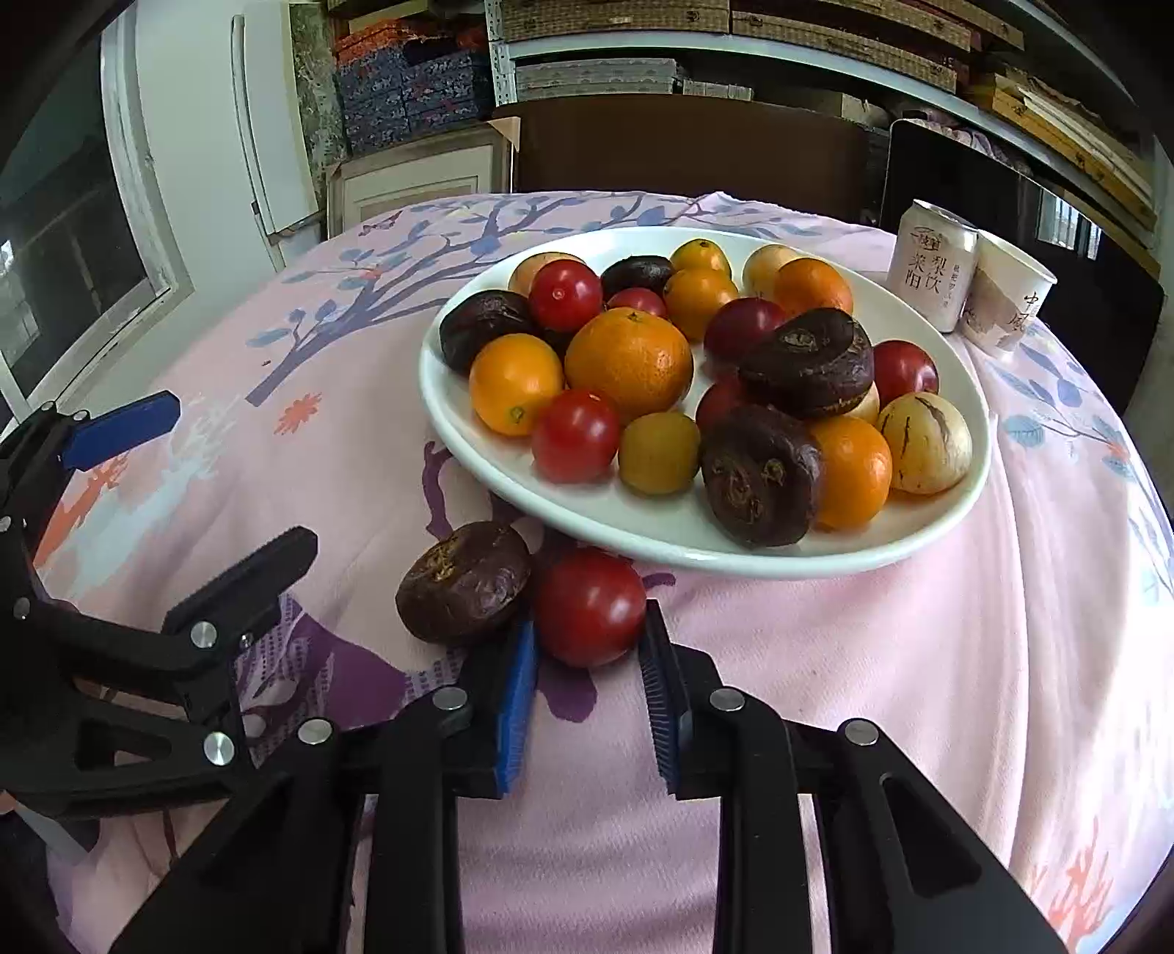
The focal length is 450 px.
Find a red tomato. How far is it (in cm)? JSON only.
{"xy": [588, 604], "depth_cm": 10.9}
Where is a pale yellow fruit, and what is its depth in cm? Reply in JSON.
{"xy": [527, 263], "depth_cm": 19.7}
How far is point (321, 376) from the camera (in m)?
0.229
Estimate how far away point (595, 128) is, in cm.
79.5
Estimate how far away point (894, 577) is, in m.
0.132
